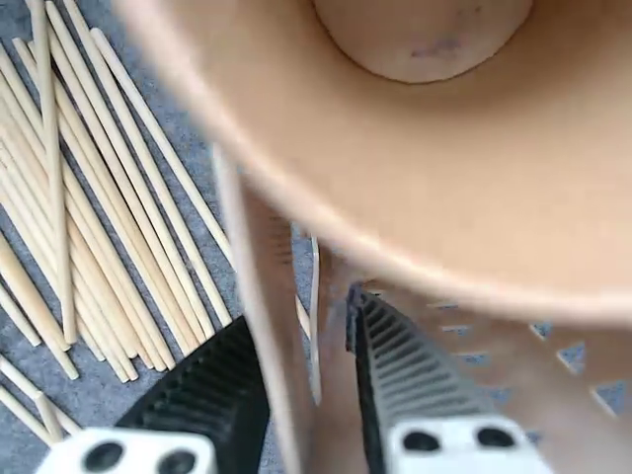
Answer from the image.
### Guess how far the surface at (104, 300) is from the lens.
~0.23 metres.

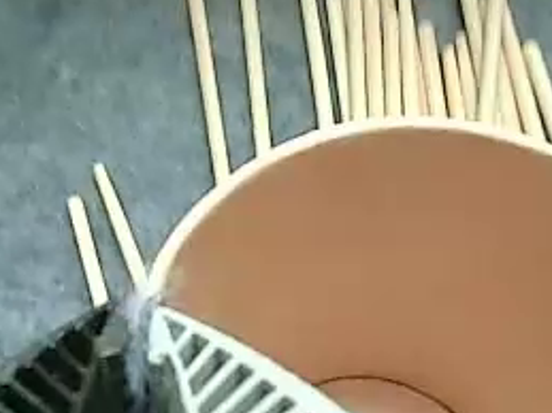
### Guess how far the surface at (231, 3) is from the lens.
~0.34 metres.

